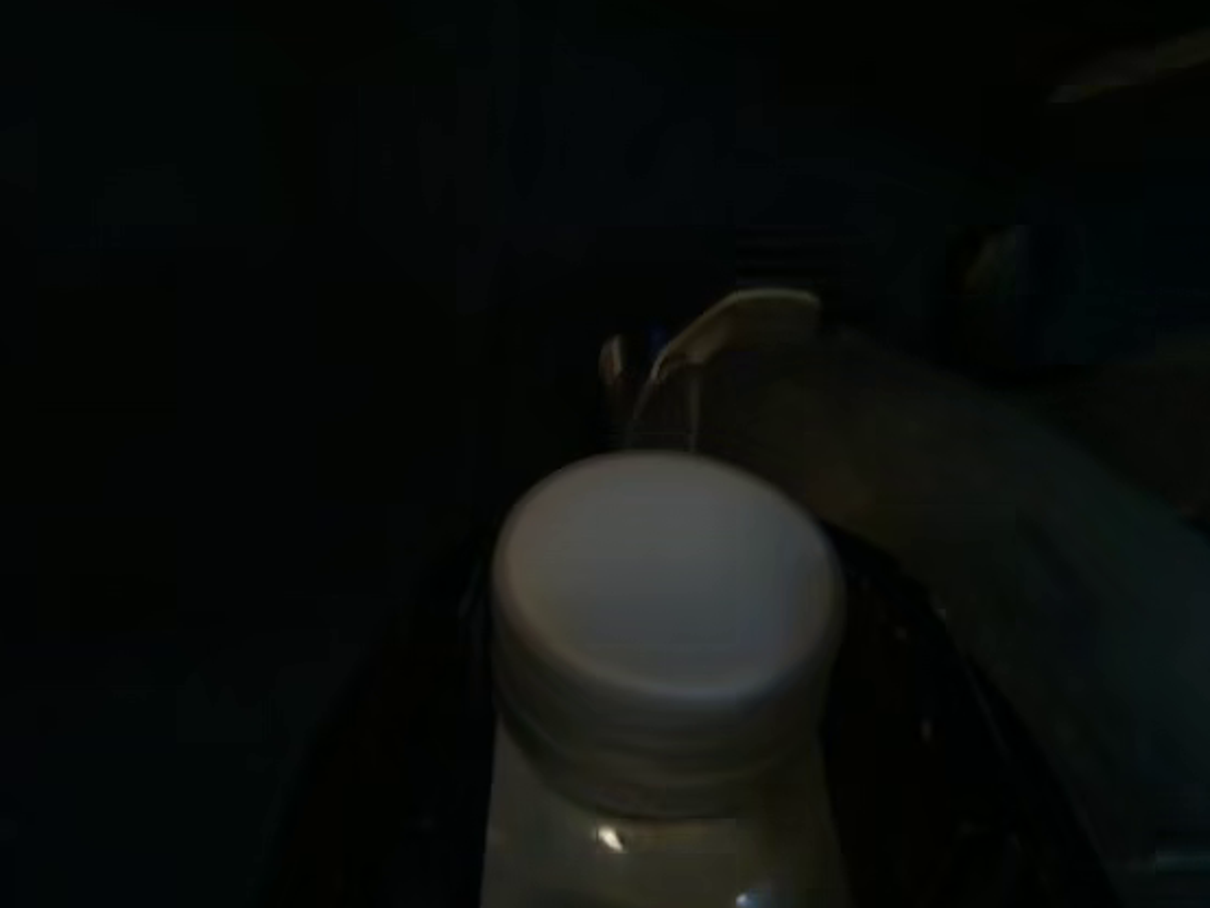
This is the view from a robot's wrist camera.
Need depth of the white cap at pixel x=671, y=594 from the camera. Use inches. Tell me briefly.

The white cap at pixel x=671, y=594 sits 3.4 in from the camera.

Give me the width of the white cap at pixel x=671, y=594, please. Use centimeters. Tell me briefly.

Width-wise, the white cap at pixel x=671, y=594 comes in at 3.2 cm.

